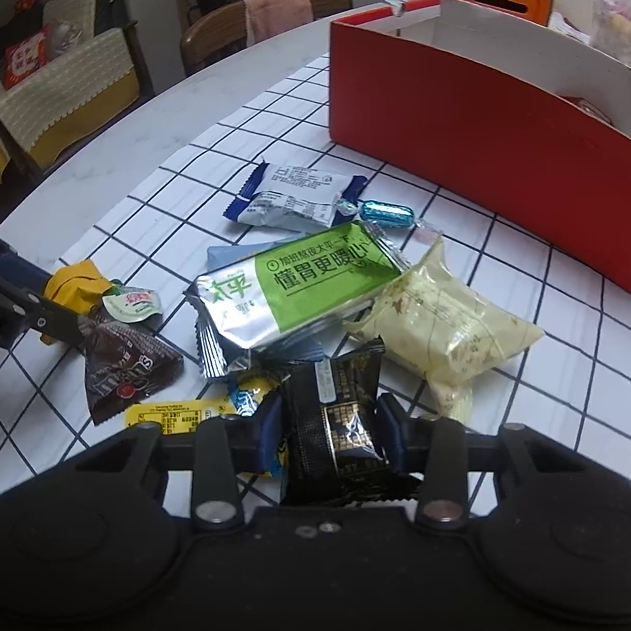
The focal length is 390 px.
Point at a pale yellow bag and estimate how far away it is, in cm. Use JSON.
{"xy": [438, 329], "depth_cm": 16.2}
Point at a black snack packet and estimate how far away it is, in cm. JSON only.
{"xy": [337, 464], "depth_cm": 11.3}
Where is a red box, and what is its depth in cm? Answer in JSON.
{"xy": [452, 91], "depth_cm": 20.1}
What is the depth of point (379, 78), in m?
0.226
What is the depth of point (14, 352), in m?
0.195
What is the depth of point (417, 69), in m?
0.203
